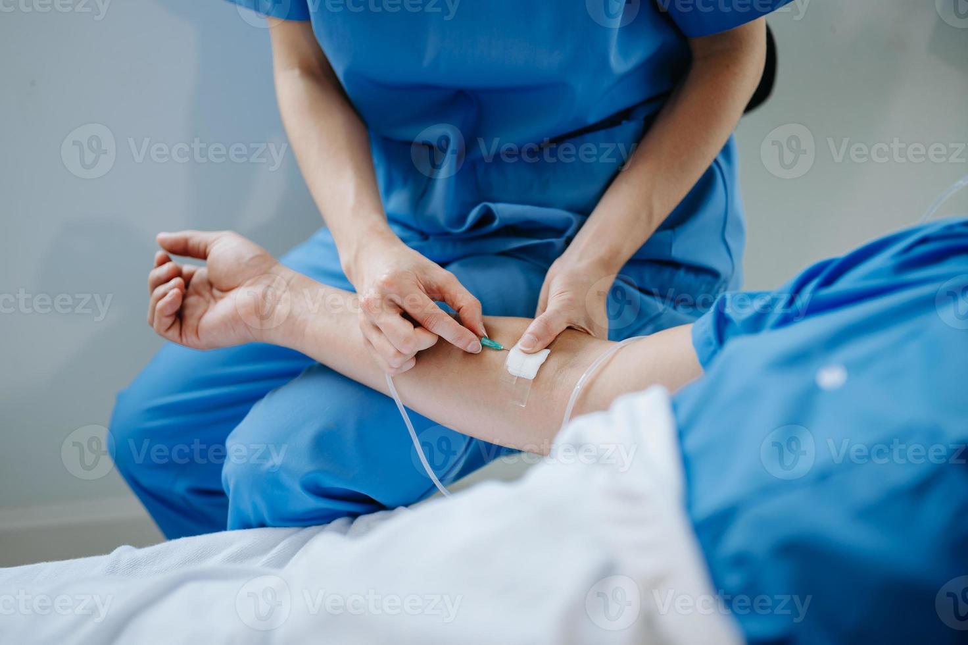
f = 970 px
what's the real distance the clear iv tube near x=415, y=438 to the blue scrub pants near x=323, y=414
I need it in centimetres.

7.9

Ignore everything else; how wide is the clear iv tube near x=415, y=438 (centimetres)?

0.3

